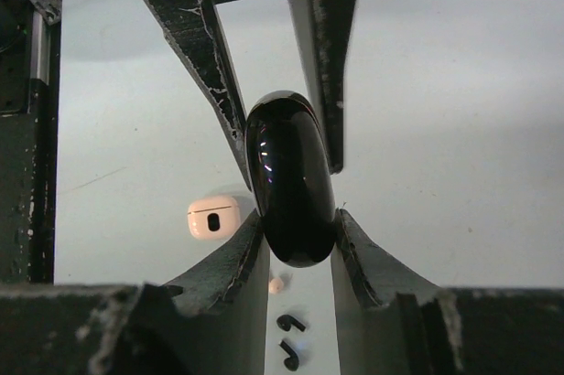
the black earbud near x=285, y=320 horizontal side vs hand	left
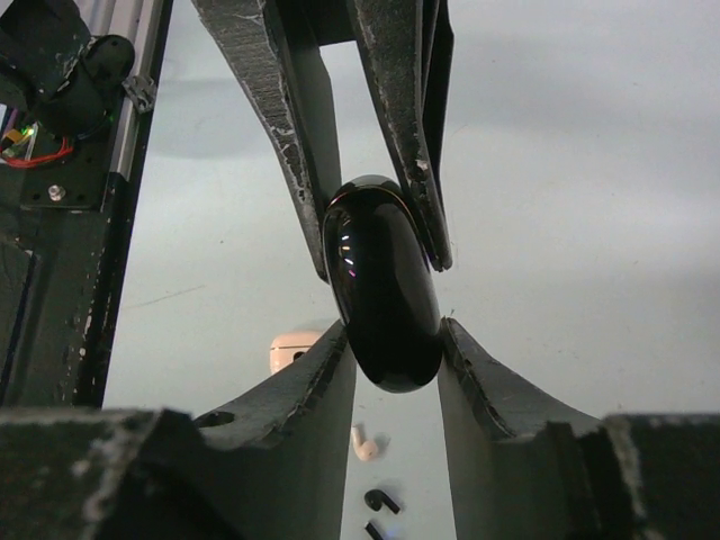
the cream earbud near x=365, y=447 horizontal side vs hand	left
